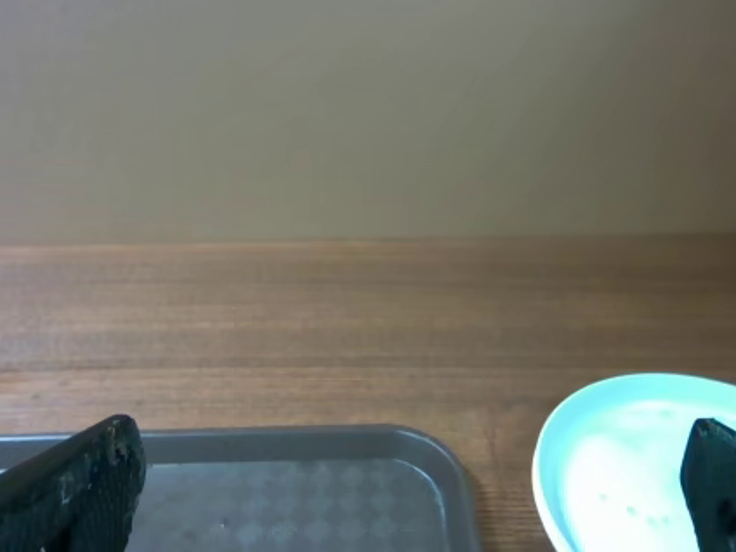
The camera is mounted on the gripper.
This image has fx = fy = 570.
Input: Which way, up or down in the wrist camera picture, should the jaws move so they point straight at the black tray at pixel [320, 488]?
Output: Down.
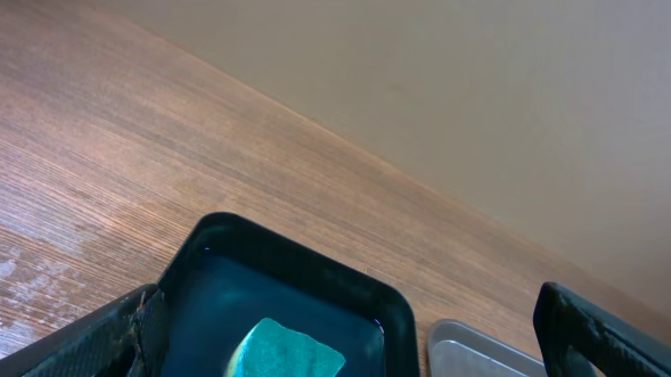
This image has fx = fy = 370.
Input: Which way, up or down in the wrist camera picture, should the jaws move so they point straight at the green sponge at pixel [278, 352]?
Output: Down.
